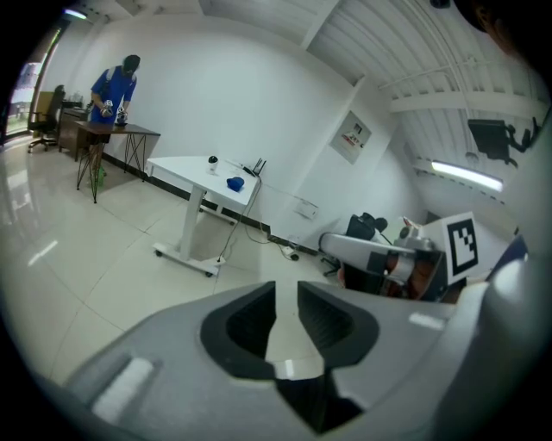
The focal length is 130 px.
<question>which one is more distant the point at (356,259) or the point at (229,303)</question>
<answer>The point at (356,259).</answer>
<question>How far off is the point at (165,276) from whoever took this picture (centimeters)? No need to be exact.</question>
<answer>70 cm.</answer>
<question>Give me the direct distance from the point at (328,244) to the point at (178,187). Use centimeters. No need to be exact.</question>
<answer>209 cm.</answer>
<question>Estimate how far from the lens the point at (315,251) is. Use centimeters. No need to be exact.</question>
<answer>218 cm.</answer>
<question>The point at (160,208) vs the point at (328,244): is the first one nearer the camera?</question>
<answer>No.</answer>
